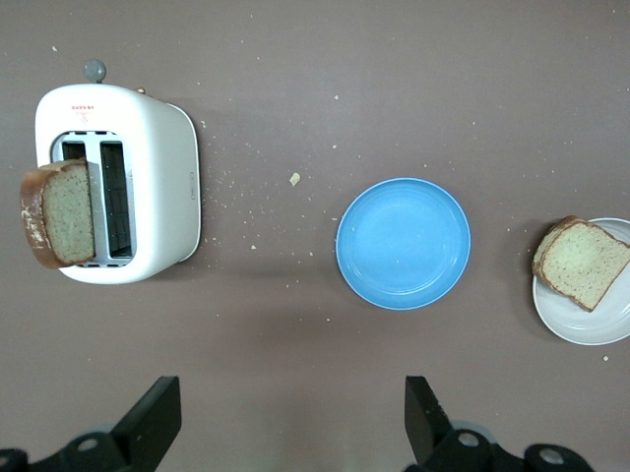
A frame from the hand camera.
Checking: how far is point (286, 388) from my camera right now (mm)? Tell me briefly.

Relative to the camera, point (286, 388) sits at a depth of 625 mm.

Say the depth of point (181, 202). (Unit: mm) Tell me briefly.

Point (181, 202) is at a depth of 489 mm.

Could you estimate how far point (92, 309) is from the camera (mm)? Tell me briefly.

Point (92, 309) is at a depth of 605 mm.

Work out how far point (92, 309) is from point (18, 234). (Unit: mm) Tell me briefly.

The distance from point (92, 309) to point (18, 234) is 159 mm.

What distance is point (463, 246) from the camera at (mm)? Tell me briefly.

The camera sees point (463, 246) at a depth of 566 mm.

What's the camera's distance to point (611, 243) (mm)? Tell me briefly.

Point (611, 243) is at a depth of 547 mm.

